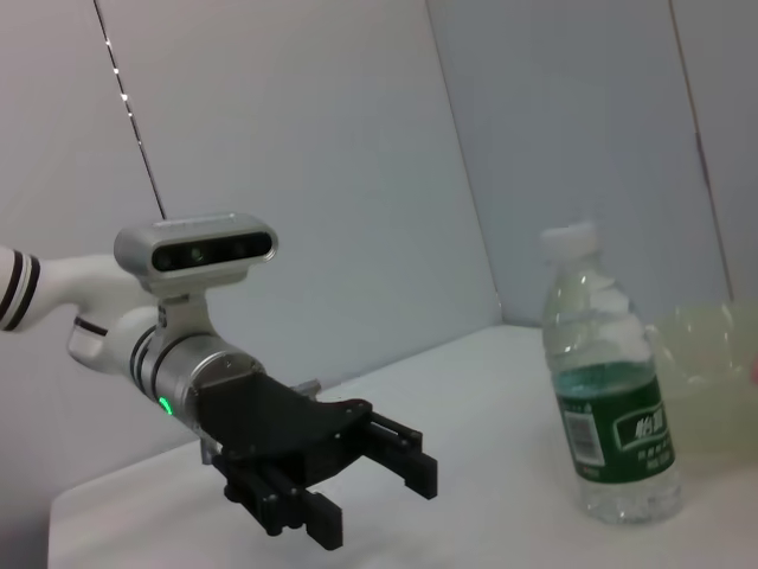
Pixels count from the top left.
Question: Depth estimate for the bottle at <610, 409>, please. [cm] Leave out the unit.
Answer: 40.4

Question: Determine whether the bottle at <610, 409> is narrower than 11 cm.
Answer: yep

